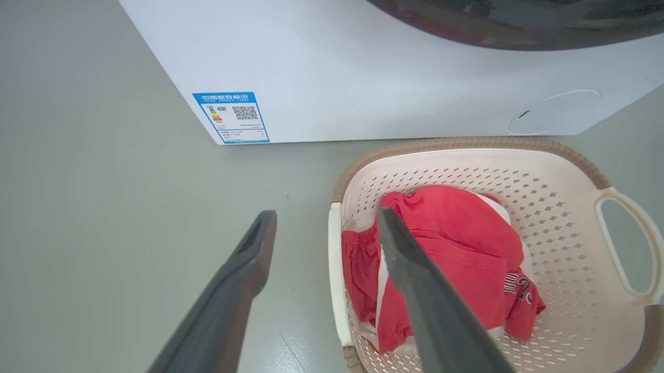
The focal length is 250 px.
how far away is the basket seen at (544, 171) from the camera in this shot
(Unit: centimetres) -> approx. 30.3 cm
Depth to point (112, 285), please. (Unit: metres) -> approx. 0.344 m
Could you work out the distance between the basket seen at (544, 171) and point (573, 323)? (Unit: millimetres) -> approx. 177 mm
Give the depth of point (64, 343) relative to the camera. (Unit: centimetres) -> approx. 31.5 cm
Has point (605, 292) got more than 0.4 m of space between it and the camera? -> no
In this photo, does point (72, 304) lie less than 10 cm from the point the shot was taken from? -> no
